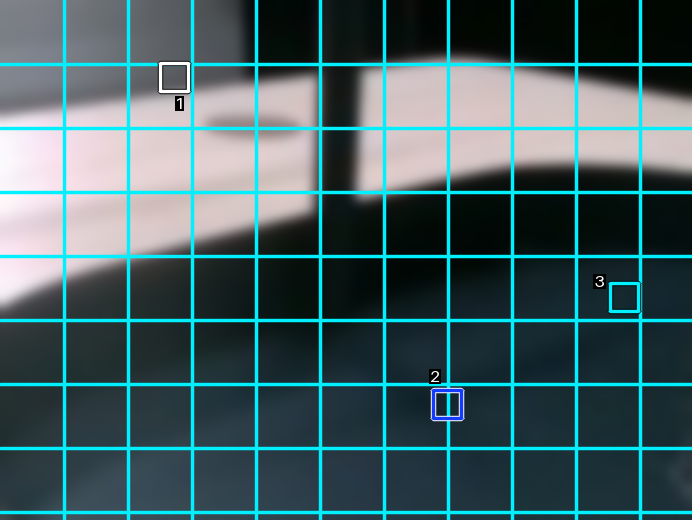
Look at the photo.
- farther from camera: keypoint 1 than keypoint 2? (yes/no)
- yes
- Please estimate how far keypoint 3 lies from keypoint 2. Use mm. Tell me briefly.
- Approximately 102mm.
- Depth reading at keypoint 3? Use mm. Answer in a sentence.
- I'd estimate 377mm.
